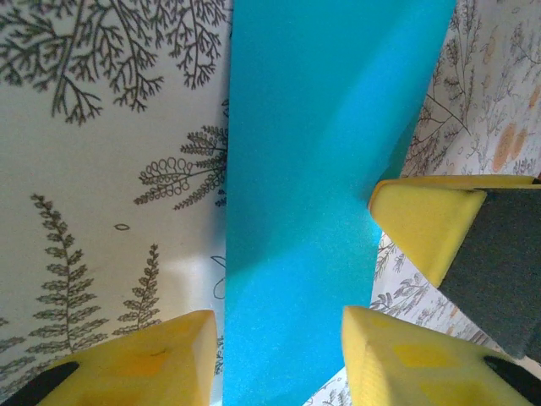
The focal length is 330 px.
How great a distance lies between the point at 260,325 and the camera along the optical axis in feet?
0.398

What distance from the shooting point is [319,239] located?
12.7cm

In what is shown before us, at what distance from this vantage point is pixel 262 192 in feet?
0.330

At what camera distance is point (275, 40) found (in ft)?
0.284

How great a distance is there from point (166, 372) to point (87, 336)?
0.032 m

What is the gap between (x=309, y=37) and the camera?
0.094 m

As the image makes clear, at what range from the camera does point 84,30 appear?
60 mm

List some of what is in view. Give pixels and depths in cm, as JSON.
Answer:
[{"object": "turquoise strip", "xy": [313, 170], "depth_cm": 11.2}]

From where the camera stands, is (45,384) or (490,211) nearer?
(45,384)

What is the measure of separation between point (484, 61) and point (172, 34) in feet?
0.596

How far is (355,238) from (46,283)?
11.2cm

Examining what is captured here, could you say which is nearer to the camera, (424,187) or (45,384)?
(45,384)

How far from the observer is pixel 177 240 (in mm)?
88

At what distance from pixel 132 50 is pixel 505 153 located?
29.3cm

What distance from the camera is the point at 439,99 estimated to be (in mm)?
159

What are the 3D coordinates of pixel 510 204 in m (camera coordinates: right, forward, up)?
(0.072, 0.099, 0.000)

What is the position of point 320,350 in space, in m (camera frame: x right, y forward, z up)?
(0.023, 0.156, -0.070)

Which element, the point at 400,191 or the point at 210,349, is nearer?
the point at 210,349
